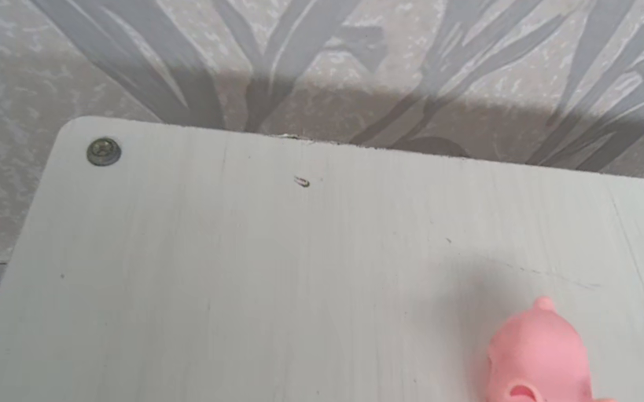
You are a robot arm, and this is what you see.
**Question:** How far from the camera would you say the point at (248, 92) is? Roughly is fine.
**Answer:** Estimated at 450mm.

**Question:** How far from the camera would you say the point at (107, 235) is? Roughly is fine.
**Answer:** Estimated at 193mm.

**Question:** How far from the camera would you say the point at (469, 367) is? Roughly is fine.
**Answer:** Estimated at 178mm.

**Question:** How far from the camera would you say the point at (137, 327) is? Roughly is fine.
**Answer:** Estimated at 174mm.

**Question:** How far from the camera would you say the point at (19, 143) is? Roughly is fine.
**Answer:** Estimated at 471mm.

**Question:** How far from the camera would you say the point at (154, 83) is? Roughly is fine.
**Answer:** Estimated at 436mm.

